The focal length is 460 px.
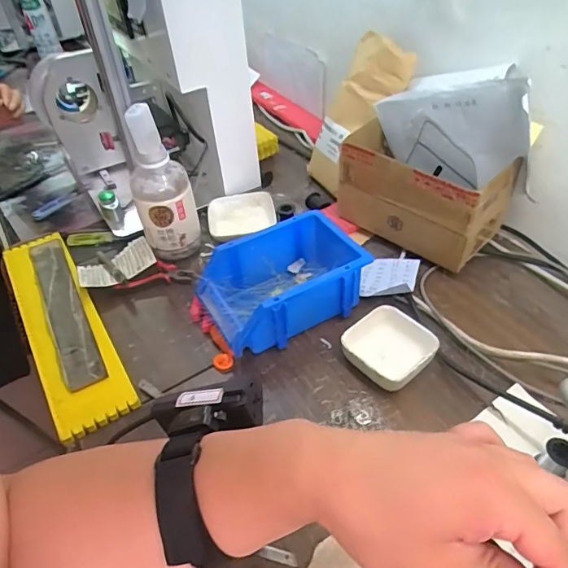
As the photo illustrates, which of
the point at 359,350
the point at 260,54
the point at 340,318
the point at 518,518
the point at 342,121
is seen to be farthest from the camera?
the point at 260,54

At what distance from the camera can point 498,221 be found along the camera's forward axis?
0.60m

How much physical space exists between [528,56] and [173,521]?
0.58 meters

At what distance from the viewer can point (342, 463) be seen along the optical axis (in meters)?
0.24

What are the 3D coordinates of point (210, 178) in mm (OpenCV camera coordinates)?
(-124, -177, 779)

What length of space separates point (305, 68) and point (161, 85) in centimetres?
47.9

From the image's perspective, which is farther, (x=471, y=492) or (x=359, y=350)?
(x=359, y=350)

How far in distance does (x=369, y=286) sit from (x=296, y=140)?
464mm

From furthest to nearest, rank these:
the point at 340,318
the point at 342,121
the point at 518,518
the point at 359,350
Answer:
the point at 342,121 > the point at 340,318 > the point at 359,350 > the point at 518,518

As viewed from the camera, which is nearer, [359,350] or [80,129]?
[359,350]

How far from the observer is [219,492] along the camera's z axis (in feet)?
0.84

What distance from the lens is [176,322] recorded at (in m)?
0.58

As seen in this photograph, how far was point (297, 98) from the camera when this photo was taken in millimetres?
1228

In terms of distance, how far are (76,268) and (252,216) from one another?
27.4 cm

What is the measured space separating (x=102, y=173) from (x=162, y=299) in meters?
0.33

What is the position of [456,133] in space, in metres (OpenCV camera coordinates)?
(0.218, -0.190, 0.587)

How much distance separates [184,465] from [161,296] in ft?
1.25

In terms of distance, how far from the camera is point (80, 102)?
2.825ft

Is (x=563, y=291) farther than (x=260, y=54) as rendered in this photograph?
No

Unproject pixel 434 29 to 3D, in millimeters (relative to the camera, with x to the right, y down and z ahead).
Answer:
(197, -332, 606)

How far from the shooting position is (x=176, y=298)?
0.62 metres

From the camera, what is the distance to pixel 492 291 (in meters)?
0.58

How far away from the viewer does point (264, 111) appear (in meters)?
1.01
